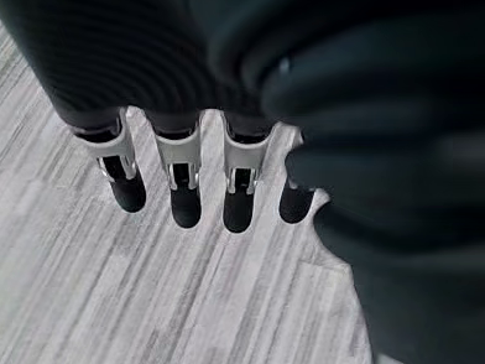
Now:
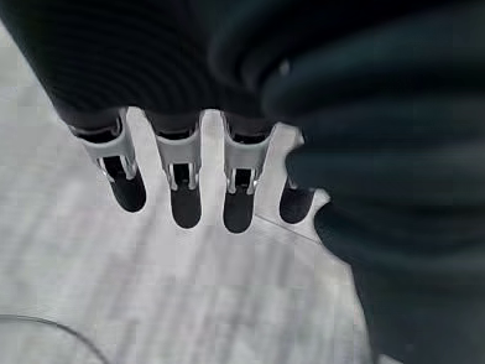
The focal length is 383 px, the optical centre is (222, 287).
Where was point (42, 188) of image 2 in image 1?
[91, 268]
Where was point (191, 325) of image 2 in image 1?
out of view
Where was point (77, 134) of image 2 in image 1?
on the gripper
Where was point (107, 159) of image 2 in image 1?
on the gripper
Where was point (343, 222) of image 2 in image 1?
on the gripper
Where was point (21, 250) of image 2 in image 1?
[70, 333]
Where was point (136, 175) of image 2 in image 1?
on the gripper
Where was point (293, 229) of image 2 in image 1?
hidden
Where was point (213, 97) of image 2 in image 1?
on the gripper
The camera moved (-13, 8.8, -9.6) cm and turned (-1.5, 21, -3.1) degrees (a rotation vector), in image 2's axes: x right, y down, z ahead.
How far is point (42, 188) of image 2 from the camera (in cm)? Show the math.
In image 1: (91, 268)
Lens distortion: small
Without the rotation = (91, 268) rotated by (1.5, -21, 3.1) degrees = (-97, 239)
Parallax in x = -97 - 42 = -139 px
Pixels from centre = -97 - 222 = -319 px
Depth = (focal length × move right - pixels from centre × move ahead) / parallax = (383 × (-13) - (-319) × (-9.6)) / (-139) = (-4979 - 3062.4) / (-139) = -8041.4 / (-139) = 57.9 cm
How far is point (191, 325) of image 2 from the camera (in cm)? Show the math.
In image 1: out of view, so can't triangulate
Estimated depth ≈ 58.7 cm
